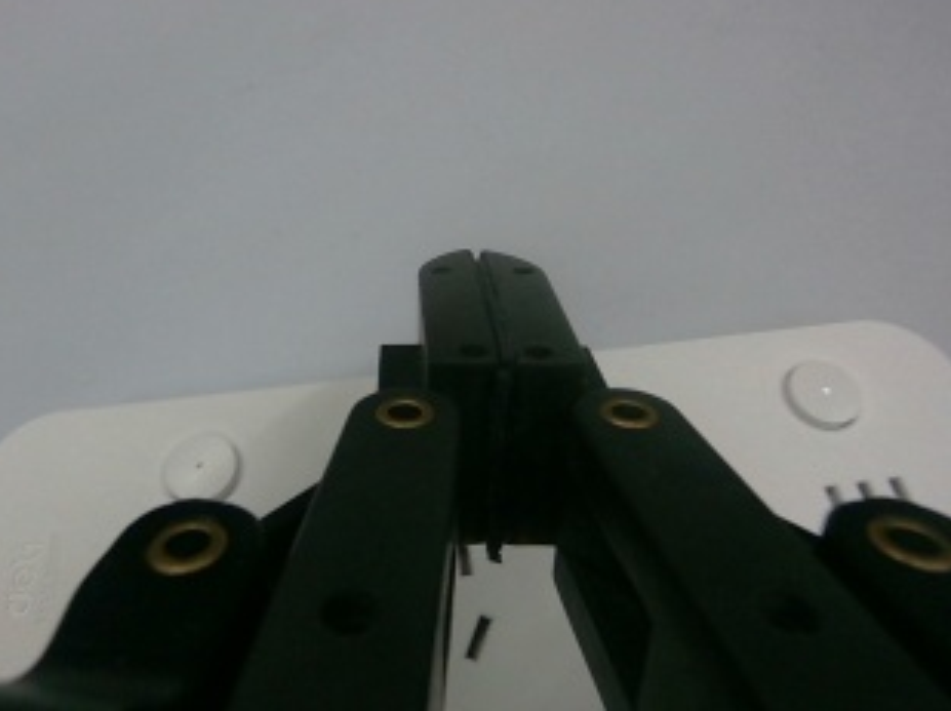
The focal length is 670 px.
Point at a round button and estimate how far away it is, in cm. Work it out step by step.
Position in the image: (823, 395)
Edge pixels: (786, 395), (860, 395)
Size in pixels = 860 - 786 = 74 px
Actual size ≈ 1.5 cm
Depth = focal length · actual size / size in pixels = 670 · 1.5 / 74 = 13.6 cm
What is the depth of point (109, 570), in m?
0.06
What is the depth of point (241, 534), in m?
0.06
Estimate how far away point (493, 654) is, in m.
0.11
